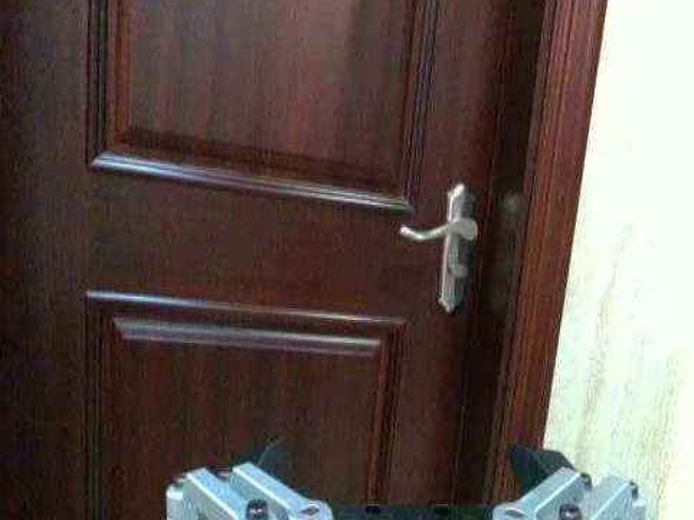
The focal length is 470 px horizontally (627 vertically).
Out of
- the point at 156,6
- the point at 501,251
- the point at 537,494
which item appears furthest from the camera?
the point at 501,251

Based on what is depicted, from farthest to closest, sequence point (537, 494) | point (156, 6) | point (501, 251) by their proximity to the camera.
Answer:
point (501, 251), point (156, 6), point (537, 494)

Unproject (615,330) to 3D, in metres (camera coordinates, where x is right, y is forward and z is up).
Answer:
(0.415, 0.695, -0.081)

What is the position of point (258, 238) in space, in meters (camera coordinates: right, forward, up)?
(-0.126, 0.686, 0.023)

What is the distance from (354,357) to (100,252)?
376mm

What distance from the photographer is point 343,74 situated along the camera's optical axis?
682 mm

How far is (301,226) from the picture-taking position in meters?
0.694

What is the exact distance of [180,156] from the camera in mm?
660

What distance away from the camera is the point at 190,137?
0.660 metres

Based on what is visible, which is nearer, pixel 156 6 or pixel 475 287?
pixel 156 6

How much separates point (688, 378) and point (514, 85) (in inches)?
18.27

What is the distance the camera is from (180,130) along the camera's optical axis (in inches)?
25.85

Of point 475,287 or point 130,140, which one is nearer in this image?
point 130,140

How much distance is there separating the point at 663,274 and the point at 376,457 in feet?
1.643

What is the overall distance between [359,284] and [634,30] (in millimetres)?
473

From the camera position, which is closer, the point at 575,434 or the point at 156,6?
the point at 156,6

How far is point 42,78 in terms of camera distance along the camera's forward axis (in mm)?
625

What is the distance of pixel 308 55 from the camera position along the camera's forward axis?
672 millimetres

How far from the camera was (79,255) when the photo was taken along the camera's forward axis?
2.143 ft

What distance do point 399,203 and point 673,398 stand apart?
512 millimetres

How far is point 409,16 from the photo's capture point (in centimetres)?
68.8

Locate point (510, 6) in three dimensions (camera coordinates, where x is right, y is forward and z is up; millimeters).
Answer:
(245, 703, 284)

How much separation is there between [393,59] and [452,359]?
362mm
